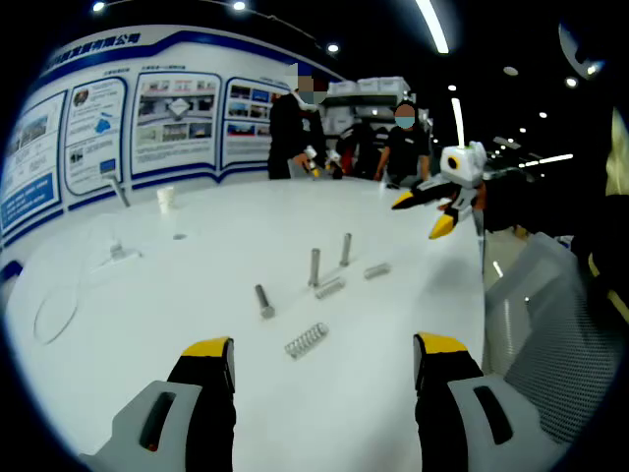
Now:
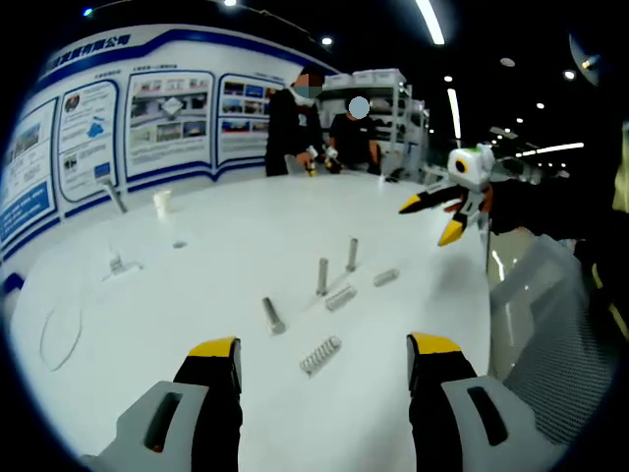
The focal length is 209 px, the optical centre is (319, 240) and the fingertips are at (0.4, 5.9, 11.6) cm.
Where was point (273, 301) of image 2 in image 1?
[265, 288]
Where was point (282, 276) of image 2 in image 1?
[275, 269]
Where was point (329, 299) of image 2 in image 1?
[319, 288]
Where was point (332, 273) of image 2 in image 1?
[325, 266]
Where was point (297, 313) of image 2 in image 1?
[287, 300]
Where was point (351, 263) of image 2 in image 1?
[345, 258]
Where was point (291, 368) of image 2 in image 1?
[278, 352]
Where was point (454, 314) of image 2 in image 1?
[448, 308]
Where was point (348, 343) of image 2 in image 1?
[336, 331]
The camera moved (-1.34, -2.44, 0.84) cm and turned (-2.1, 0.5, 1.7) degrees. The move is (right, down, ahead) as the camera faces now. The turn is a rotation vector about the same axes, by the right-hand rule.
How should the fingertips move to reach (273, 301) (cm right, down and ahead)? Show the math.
Match in image 1: (265, 288)
Lens distortion: small
Without the rotation = (265, 288) rotated by (2.1, -0.5, -1.7) degrees = (265, 282)
Shift in y = 282 − 301 = -19 px
Pixels from centre = 282 − 240 = 42 px
Depth = (focal length × move down − pixels from centre × move ahead) ÷ shift = (209 × (-2.44) − 42 × 0.84) ÷ (-19) = (-509.96 − 35.28) ÷ (-19) = -545.24 ÷ (-19) = 28.7 cm
Right of the camera ≈ -6.7 cm
Down from the camera ≈ 8.7 cm
Offset = (right, down, depth) − fingertips = (-6.7, 8.7, 28.7) − (0.4, 5.9, 11.6) = (-7.1, 2.8, 17.1) cm
If I closed now, would that point be between the fingertips? no
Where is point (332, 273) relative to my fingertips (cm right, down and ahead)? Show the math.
Match in image 1: (325, 266)
Lens distortion: small
Without the rotation = (325, 266) rotated by (2.1, -0.5, -1.7) degrees = (324, 258)
Shift in y = 258 − 273 = -15 px
Pixels from centre = 258 − 240 = 18 px
Depth = (focal length × move down − pixels from centre × move ahead) ÷ shift = (209 × (-2.44) − 18 × 0.84) ÷ (-15) = (-509.96 − 15.12) ÷ (-15) = -525.08 ÷ (-15) = 35.0 cm
Right of the camera = (x − centre x) × depth ÷ focal length = (332 − 319) × 35.0 ÷ 209 = 2.2 cm
Down from the camera = (y − centre y) × depth ÷ focal length = (273 − 240) × 35.0 ÷ 209 = 5.5 cm
Offset = (right, down, depth) − fingertips = (2.2, 5.5, 35.0) − (0.4, 5.9, 11.6) = (1.8, -0.4, 23.4) cm
If I closed now, would that point be between the fingertips? no
